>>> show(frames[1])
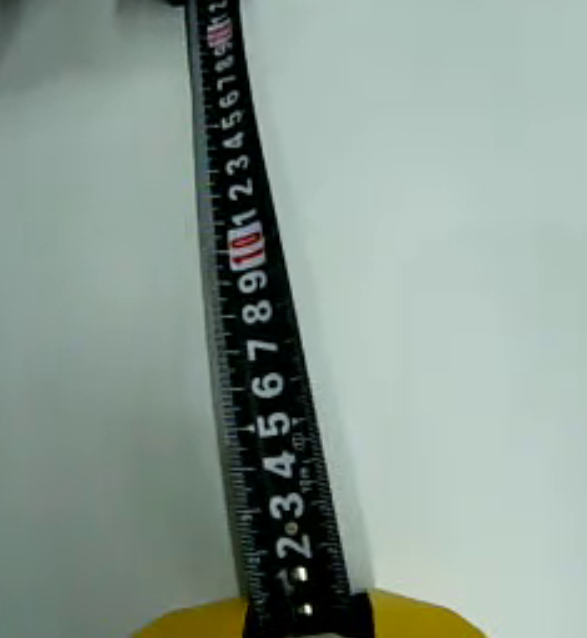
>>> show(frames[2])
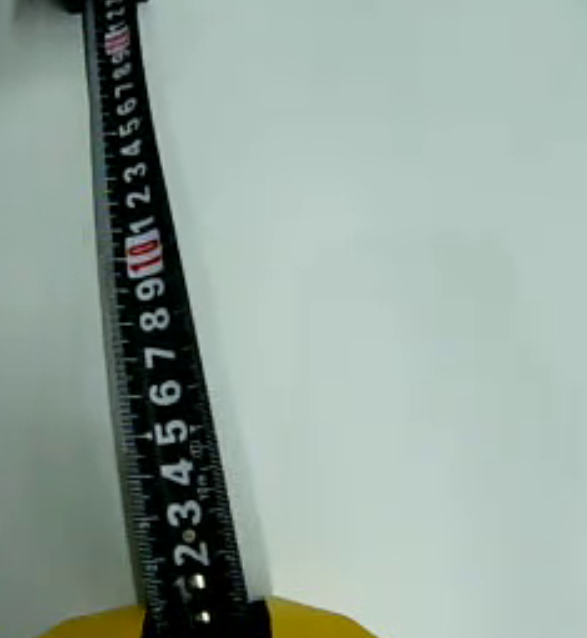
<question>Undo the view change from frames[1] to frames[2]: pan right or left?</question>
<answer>left</answer>
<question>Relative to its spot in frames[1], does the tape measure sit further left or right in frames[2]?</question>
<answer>left</answer>
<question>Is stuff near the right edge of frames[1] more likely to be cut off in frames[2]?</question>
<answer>no</answer>
